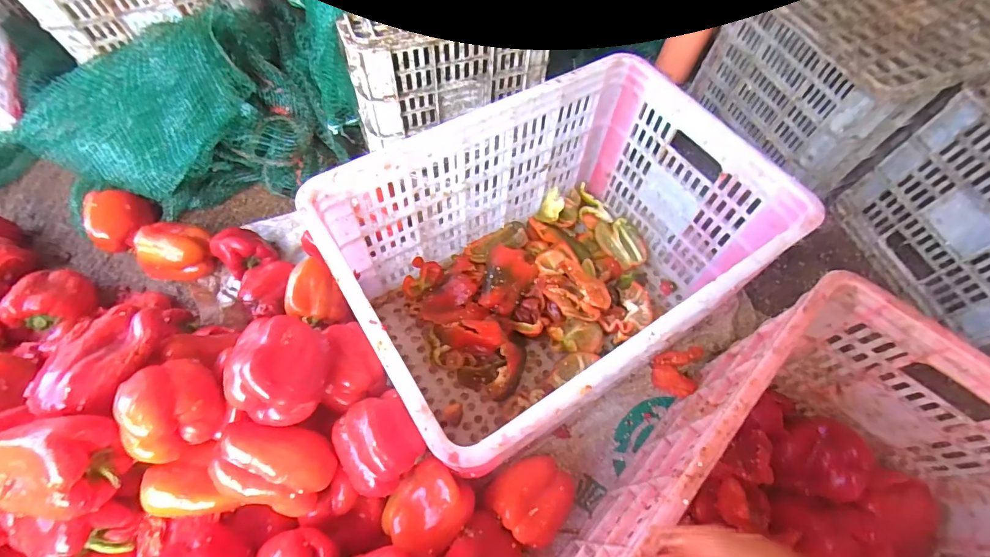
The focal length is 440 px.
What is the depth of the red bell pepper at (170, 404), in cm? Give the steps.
Opposite edges: (112, 410), (227, 410)
True size ≈ 11.9 cm
Apparent size = 227 - 112 = 115 px
Depth = focal length · true size / apparent size = 440 · 11.9 / 115 = 45.5 cm
